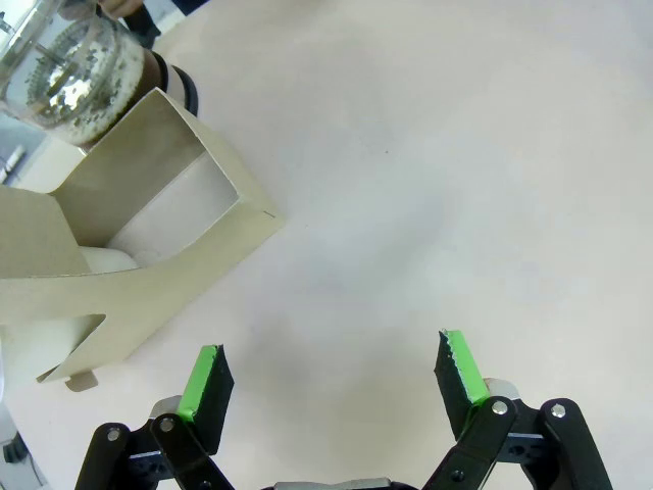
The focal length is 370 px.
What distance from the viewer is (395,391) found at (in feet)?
0.753

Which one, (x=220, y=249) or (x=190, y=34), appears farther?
(x=190, y=34)

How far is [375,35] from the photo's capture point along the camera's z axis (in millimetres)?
249

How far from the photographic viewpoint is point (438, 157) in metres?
0.237

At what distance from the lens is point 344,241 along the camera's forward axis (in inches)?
9.52

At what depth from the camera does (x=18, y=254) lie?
0.362 feet

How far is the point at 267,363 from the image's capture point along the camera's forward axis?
0.243 m

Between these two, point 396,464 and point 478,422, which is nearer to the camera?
point 478,422

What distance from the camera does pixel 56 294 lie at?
127 millimetres

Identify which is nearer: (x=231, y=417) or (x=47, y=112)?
(x=47, y=112)

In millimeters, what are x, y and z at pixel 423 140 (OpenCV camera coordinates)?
(66, -75, 239)

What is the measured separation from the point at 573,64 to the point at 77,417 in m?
0.532

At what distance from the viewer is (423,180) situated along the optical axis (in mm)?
237

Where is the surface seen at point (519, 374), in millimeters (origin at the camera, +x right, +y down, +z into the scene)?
(131, 84, 218)

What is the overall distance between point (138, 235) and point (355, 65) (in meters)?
0.210

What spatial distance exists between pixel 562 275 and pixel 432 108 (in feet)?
0.484

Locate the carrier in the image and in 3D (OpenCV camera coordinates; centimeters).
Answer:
[144,235], at (-14.1, -1.2, 26.3)

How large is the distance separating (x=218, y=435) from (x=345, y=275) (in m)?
0.146
